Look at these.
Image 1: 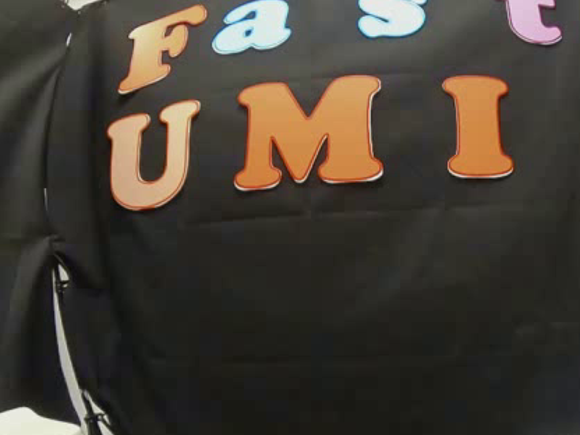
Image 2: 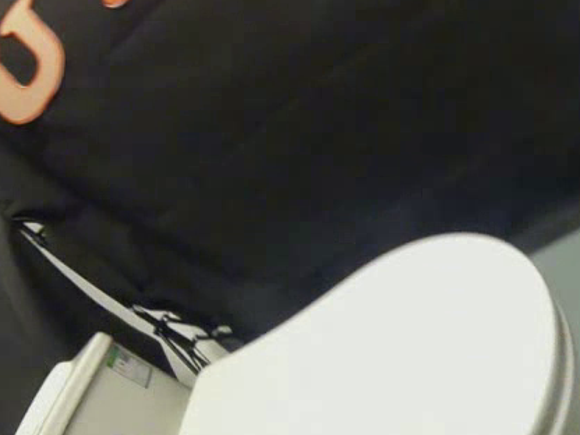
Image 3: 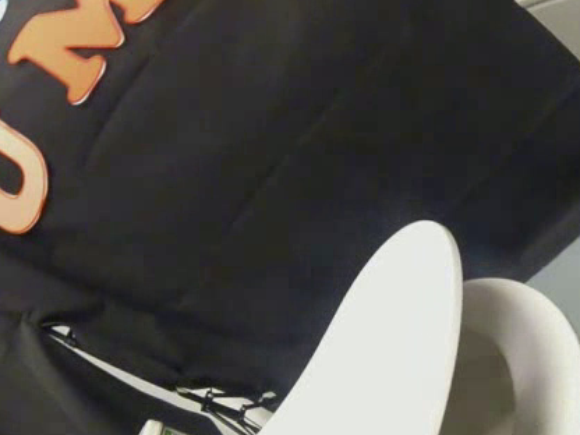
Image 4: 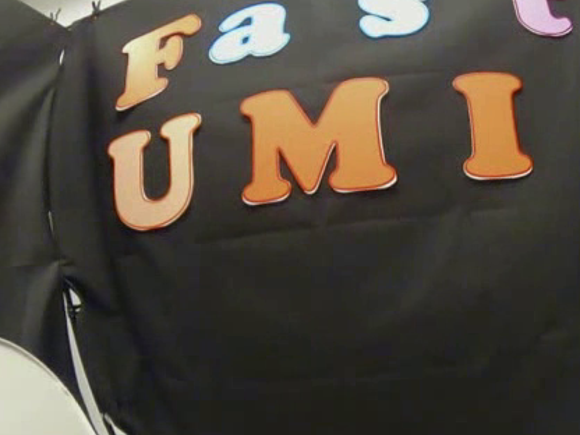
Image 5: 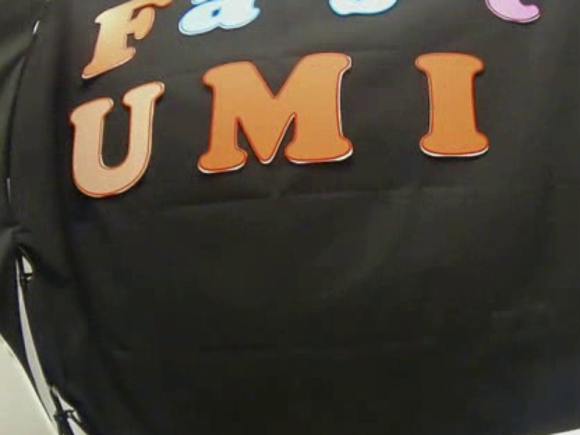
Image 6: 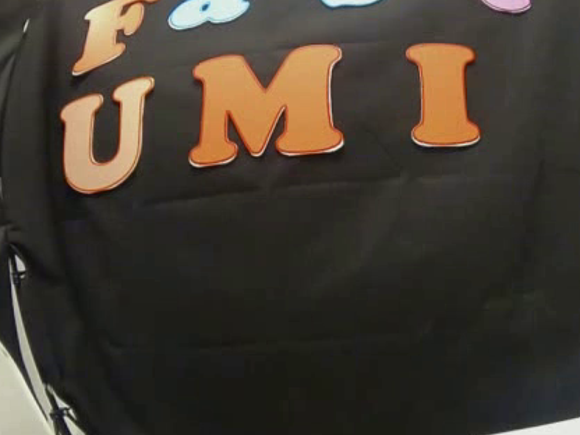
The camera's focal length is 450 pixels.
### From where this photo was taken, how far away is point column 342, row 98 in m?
1.19

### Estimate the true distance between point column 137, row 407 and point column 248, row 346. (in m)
0.57

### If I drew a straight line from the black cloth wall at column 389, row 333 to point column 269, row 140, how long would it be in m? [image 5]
0.69

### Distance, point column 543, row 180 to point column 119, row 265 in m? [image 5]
1.29

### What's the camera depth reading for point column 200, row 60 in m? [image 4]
1.38

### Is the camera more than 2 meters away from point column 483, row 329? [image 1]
nope

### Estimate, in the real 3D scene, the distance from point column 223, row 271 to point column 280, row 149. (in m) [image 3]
0.36

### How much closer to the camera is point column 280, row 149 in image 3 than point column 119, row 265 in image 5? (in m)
0.42

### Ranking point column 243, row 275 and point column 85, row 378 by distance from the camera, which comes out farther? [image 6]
point column 85, row 378

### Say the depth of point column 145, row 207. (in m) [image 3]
1.04

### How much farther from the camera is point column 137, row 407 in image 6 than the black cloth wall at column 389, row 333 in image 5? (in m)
0.24

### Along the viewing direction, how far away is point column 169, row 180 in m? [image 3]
1.01

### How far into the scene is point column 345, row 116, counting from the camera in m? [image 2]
1.07

